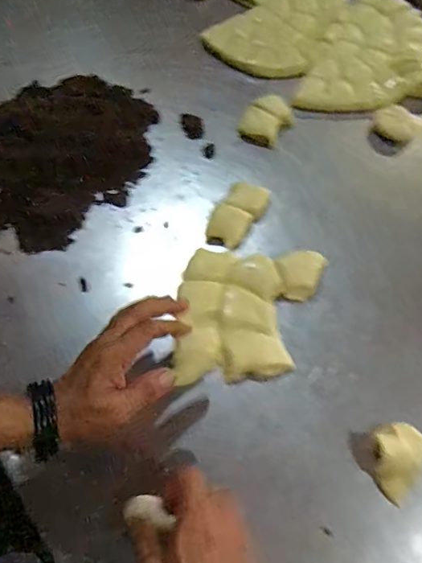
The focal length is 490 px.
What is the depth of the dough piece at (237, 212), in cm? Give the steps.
Edges: (257, 185), (212, 243)
Real size ≈ 9.1 cm
Size in pixels = √((257 − 212)² + (243 − 185)²) = 73 px
Depth = focal length × real size ÷ size in pixels = 490 × 9.1 ÷ 73 = 61.1 cm
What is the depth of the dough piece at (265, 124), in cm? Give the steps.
Edges: (282, 98), (248, 141)
Real size ≈ 7.9 cm
Size in pixels = √((282 − 248)² + (141 − 98)²) = 55 px
Depth = focal length × real size ÷ size in pixels = 490 × 7.9 ÷ 55 = 70.4 cm
